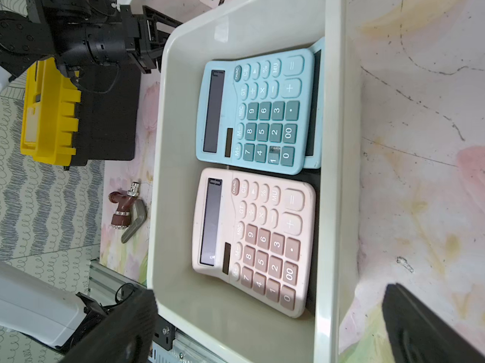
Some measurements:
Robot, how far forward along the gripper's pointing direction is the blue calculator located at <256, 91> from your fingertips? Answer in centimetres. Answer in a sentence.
The forward distance from the fingertips along the gripper's axis to the blue calculator located at <256, 91> is 21.9 cm.
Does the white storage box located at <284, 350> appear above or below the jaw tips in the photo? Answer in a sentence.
In the photo, the white storage box located at <284, 350> is below the jaw tips.
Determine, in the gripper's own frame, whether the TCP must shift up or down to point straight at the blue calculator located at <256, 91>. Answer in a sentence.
In the gripper's own frame, the vertical direction toward the blue calculator located at <256, 91> is up.
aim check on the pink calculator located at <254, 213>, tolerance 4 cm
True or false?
False
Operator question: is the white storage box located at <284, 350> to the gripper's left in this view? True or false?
False
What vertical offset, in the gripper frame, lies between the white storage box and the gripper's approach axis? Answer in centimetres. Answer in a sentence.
In the wrist camera image, the vertical offset of the white storage box from the gripper's pointing line is 13.0 cm down.
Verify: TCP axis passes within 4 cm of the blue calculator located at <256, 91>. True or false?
True
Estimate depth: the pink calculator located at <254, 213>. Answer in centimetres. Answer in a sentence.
The pink calculator located at <254, 213> appears at a camera distance of 26.7 cm.
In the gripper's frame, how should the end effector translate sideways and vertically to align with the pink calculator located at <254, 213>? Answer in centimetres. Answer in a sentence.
In gripper coordinates, pointing the fingers straight at the pink calculator located at <254, 213> calls for a shift of 1.6 cm left and 8.1 cm down.
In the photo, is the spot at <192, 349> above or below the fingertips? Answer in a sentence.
The spot at <192, 349> appears below the fingertips in the photo.
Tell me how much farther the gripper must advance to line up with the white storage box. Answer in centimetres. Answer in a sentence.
Along the gripper's pointing direction, the white storage box lies ahead of the fingertips by 5.2 cm.
